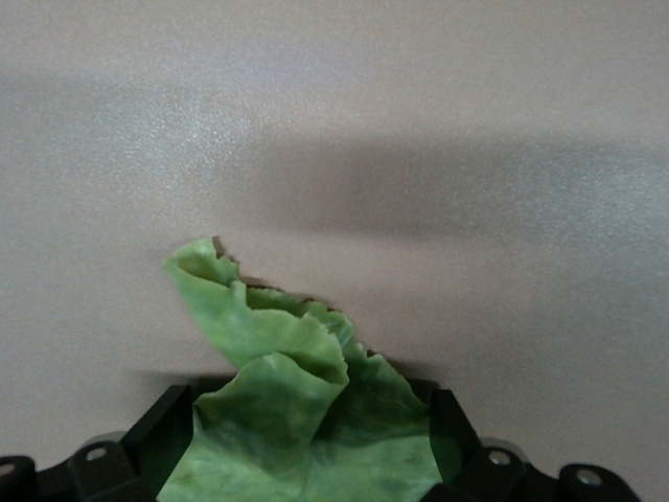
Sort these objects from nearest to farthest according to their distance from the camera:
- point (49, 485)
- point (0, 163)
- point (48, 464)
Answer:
point (49, 485) < point (0, 163) < point (48, 464)

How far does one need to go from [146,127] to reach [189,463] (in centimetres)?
11.8

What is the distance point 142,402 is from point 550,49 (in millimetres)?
183

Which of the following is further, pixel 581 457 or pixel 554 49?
pixel 581 457

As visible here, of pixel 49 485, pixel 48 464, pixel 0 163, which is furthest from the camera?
pixel 48 464

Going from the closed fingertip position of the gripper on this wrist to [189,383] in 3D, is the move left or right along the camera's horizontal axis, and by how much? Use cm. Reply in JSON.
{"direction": "left", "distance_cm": 4.4}

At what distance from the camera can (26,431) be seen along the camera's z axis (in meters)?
0.153

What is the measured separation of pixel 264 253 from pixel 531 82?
101mm

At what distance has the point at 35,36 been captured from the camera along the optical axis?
0.407 feet

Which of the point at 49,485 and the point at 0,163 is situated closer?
the point at 49,485

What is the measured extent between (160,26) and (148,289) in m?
0.084

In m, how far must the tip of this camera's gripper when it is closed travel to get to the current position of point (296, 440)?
0.026

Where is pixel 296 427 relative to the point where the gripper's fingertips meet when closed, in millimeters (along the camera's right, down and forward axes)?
(-4, -4, -27)

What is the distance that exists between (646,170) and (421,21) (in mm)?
86

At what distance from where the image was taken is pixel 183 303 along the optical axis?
14.1cm

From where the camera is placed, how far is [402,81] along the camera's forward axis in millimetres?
125

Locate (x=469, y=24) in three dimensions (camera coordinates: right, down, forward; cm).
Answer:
(4.0, -7.0, 12.1)

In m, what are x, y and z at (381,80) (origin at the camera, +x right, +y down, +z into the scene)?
(0.013, -0.054, 0.125)

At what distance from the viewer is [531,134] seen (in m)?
0.128

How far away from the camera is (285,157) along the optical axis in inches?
5.13

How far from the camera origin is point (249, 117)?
12.8cm

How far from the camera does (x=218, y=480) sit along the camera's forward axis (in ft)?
0.478

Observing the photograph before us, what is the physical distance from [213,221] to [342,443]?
0.298 ft

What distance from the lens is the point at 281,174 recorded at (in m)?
0.131

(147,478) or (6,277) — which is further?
(6,277)

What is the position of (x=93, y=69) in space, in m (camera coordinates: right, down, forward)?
(-0.076, -0.058, 0.126)

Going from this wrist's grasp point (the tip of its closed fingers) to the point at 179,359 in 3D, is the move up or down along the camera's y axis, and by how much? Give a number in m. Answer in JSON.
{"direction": "up", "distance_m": 0.025}
